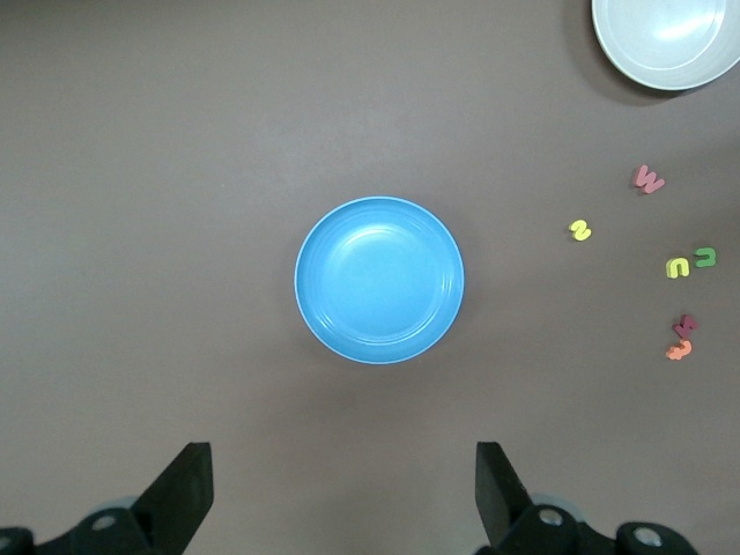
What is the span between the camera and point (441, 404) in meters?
0.570

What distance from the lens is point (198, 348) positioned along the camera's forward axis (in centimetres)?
55.1

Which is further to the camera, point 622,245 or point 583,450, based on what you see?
point 583,450

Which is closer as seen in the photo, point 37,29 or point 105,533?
point 105,533

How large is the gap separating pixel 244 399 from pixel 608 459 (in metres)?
0.482

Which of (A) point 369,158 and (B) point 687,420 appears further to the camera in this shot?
(B) point 687,420

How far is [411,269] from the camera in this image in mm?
539

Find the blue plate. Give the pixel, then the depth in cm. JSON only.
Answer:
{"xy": [380, 280], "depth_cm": 54.0}

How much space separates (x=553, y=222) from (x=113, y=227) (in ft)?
1.728

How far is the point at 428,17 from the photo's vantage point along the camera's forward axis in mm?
506

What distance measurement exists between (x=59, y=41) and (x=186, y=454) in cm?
56.6

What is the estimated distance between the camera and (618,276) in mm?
555

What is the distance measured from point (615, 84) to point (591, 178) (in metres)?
0.111

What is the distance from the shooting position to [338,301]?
541mm

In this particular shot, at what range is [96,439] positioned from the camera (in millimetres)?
563

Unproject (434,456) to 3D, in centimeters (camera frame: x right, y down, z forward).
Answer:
(7.9, 22.5, 58.0)

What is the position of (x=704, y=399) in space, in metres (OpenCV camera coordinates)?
(0.433, 0.153, 0.581)

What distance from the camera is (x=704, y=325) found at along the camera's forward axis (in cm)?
56.7
